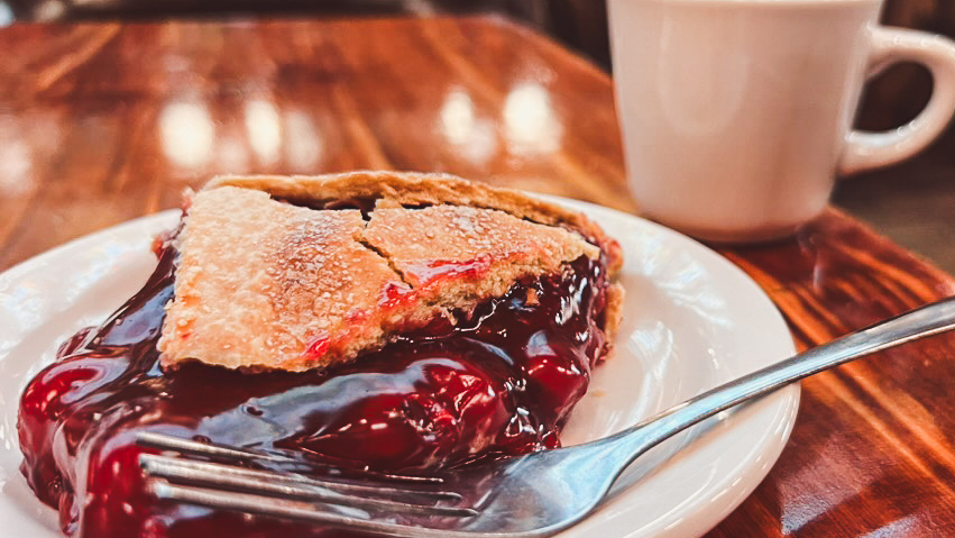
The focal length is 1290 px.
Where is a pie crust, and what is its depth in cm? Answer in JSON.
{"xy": [351, 262], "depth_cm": 27.0}
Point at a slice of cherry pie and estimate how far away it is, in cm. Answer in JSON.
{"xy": [314, 366], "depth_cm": 24.4}
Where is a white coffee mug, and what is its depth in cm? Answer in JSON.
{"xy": [755, 92], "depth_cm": 36.0}
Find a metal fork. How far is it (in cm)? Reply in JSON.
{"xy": [531, 476], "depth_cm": 24.1}
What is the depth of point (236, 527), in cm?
21.5
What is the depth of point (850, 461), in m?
0.27
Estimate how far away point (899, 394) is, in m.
0.30
